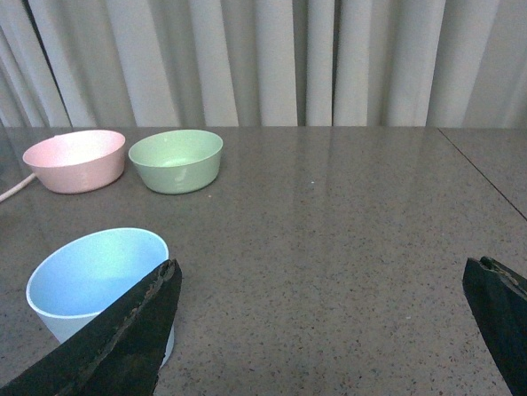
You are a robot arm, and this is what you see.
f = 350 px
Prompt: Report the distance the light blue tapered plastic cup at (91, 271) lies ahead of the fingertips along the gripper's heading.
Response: 3.9 in

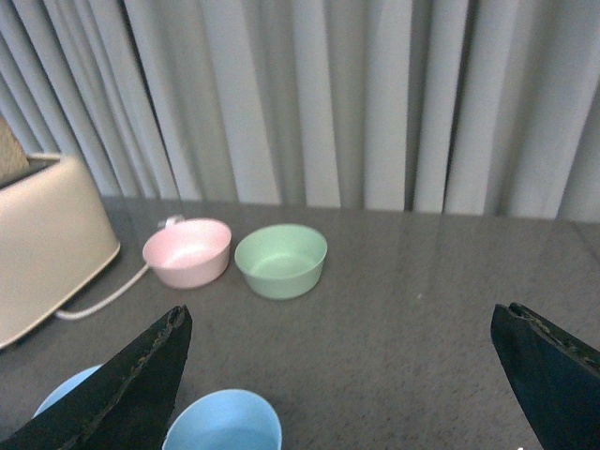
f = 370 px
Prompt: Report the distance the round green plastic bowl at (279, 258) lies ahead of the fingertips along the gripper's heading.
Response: 14.1 in

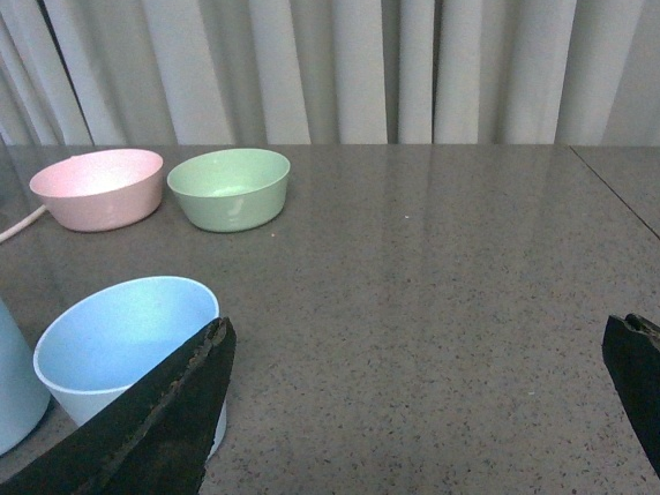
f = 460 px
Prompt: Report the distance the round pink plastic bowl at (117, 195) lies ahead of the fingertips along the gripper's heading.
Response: 11.6 in

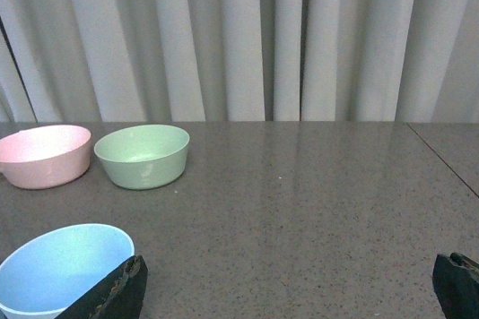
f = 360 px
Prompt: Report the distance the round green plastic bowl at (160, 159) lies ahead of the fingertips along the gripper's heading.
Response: 11.3 in

